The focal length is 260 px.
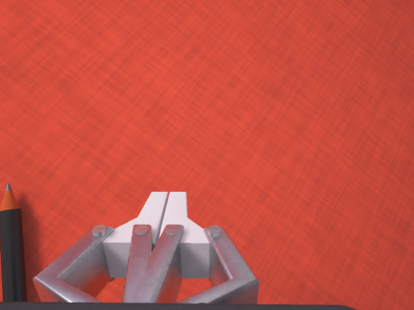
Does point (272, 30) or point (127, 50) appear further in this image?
point (272, 30)

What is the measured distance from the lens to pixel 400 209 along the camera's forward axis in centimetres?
29.3

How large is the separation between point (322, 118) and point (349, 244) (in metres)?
0.136

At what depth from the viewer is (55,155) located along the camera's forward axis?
22.5 centimetres

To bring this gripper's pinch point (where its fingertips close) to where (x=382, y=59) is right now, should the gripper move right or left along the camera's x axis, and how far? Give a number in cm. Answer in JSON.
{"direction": "right", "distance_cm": 23.8}

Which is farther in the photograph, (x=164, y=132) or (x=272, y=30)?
(x=272, y=30)

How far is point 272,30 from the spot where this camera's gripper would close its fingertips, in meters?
0.261

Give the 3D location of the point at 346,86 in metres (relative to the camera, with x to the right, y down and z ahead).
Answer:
(0.164, -0.080, 0.309)

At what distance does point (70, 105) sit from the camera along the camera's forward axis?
23.6 centimetres

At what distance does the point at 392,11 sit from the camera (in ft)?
1.147

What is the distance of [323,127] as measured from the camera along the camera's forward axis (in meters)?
0.291

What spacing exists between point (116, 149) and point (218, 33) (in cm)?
16.4

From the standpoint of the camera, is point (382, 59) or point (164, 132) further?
point (382, 59)

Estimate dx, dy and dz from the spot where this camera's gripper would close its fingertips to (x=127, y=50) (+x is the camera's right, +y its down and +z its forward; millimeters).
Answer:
(-60, -128, 134)

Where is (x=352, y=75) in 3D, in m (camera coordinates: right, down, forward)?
(0.175, -0.096, 0.314)

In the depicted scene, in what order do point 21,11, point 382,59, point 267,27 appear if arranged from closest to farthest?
point 21,11, point 267,27, point 382,59

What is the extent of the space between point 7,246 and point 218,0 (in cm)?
30.4

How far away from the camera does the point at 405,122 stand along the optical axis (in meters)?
0.319

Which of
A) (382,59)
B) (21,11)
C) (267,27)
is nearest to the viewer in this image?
(21,11)

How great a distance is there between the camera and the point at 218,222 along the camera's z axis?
245 mm

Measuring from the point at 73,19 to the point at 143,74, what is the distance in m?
0.083

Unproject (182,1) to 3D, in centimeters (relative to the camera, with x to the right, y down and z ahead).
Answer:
(-2.6, -16.6, 28.2)

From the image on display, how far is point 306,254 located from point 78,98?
263 millimetres

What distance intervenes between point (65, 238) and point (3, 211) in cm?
4.8

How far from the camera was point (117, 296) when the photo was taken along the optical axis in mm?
216

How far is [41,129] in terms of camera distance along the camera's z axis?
227 millimetres
